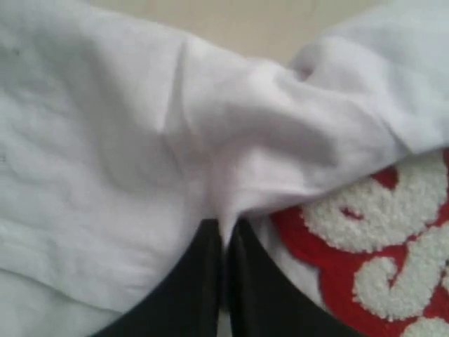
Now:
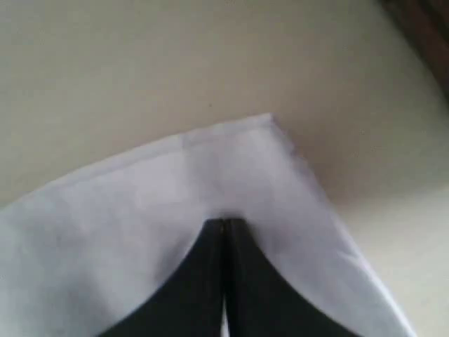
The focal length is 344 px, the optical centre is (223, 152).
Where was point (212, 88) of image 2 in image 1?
out of view
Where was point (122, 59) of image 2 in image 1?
out of view
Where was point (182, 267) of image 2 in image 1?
on the gripper
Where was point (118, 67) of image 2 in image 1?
out of view
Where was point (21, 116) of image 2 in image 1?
out of view
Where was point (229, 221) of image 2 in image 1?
on the gripper
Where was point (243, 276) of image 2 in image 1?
on the gripper
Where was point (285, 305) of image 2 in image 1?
on the gripper
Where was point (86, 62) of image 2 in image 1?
out of view
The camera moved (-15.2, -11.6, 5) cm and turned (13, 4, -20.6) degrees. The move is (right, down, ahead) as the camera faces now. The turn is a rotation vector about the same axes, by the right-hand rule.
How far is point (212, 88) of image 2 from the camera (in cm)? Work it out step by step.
In image 1: out of view, so can't triangulate
Depth by eye: about 13.8 cm
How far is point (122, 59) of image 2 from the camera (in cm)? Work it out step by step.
In image 1: out of view, so can't triangulate
Depth by eye: about 14.6 cm
